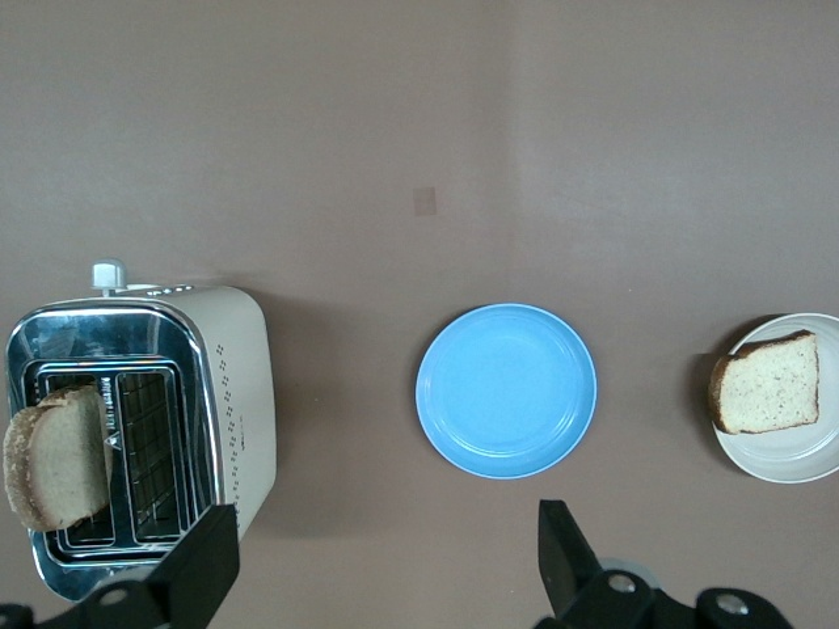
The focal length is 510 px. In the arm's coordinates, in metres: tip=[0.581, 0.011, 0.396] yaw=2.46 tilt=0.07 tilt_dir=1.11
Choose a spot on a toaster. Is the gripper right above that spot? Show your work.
Toaster: pixel (146, 434)
Going straight down, the gripper lands at: (409, 321)
Offset right in the image ≈ -0.216 m
Offset up in the image ≈ -0.065 m
Image right, in the arm's axes = (cos(yaw), sin(yaw)) = (cos(2.46), sin(2.46)) = (-0.777, 0.630)
Image up, in the arm's axes = (-sin(yaw), cos(yaw)) = (-0.630, -0.777)
Move = offset right * image right + offset up * image up = -0.216 * (-0.777, 0.630) + (-0.065) * (-0.630, -0.777) = (0.209, -0.086) m
New position = tip + move = (0.581, 0.011) + (0.209, -0.086) = (0.790, -0.075) m
Distance to move = sqrt(0.209^2 + (-0.086)^2) = 0.226 m
Lined up (within 0.02 m)? 0.226 >= 0.02, so no
